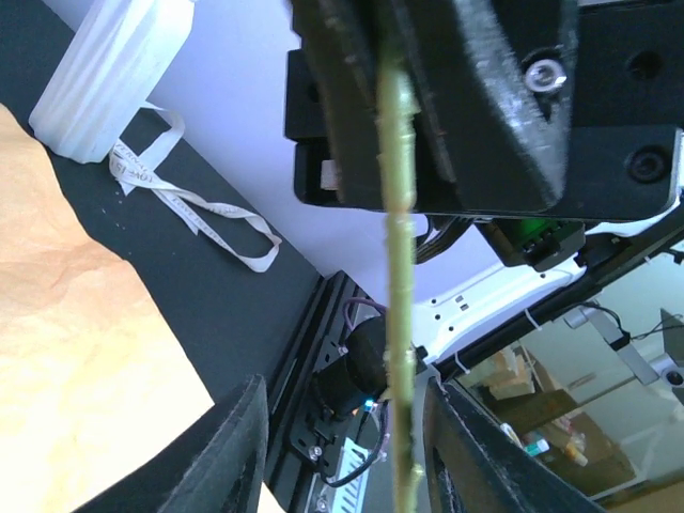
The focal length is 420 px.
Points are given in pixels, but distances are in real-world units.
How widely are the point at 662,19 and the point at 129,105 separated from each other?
47.0cm

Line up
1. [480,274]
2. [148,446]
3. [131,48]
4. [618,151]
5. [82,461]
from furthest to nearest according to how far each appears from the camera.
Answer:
[480,274], [131,48], [148,446], [82,461], [618,151]

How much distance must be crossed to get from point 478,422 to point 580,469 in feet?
13.867

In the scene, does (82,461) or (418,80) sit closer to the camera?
(418,80)

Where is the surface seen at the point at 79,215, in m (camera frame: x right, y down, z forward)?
(-0.269, -0.046, 0.425)

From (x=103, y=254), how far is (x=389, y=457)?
423mm

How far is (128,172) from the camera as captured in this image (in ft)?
1.663

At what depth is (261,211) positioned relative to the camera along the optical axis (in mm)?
770

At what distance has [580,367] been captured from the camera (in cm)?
334.9

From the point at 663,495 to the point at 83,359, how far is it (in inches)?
162.60

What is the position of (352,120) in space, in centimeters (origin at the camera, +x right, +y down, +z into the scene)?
(0.2, -2.3, 7.0)

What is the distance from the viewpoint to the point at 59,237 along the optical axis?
0.388 meters

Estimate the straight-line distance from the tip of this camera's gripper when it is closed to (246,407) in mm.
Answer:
28

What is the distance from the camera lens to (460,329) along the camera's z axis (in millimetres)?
455

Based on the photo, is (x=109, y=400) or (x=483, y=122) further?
(x=109, y=400)

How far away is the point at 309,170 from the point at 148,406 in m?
0.299

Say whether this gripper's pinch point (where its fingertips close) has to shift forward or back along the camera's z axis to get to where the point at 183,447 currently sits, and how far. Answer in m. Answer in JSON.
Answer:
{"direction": "back", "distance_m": 0.034}

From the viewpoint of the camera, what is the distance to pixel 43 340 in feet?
1.032

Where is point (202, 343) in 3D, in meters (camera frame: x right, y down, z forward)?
(-0.148, 0.088, 0.442)

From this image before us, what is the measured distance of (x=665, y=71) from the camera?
0.090 m

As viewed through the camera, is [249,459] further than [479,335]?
No

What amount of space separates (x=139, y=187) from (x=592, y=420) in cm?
386.2

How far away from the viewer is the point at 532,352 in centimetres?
338.4

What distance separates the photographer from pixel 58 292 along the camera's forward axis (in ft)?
1.123

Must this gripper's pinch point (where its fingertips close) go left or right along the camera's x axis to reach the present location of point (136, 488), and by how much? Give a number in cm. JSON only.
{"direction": "left", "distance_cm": 2.7}

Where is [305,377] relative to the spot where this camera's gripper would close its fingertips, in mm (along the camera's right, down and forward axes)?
(-47, 113, 426)

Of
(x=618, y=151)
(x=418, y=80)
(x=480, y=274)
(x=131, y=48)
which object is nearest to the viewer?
(x=418, y=80)
